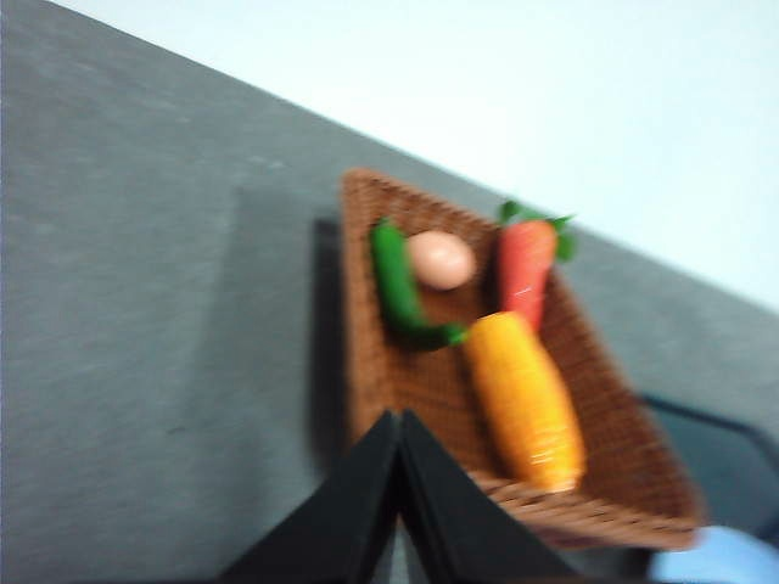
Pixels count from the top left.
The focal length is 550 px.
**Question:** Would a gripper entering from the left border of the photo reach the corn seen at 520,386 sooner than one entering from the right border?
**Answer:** no

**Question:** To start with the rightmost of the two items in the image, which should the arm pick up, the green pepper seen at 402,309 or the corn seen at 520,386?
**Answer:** the corn

